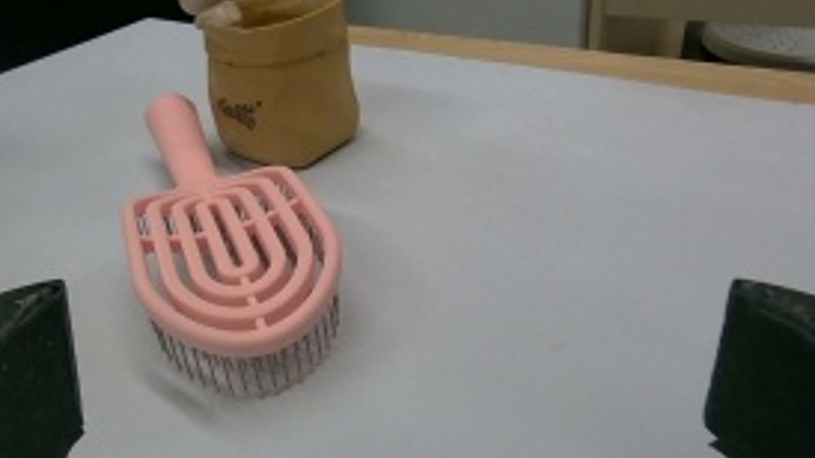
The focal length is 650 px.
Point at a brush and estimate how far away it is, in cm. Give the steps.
Pixel: (233, 269)
Endpoints: (126, 245), (337, 245)
Size in pixels = 337 - 126 = 211 px
Physical size ~ 7.6 cm
Distance from the camera = focal length * physical size / size in pixels = 650 * 7.6 / 211 = 23.4 cm
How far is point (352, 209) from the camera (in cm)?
30.7
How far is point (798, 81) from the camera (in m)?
0.38
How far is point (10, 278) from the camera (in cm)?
30.4
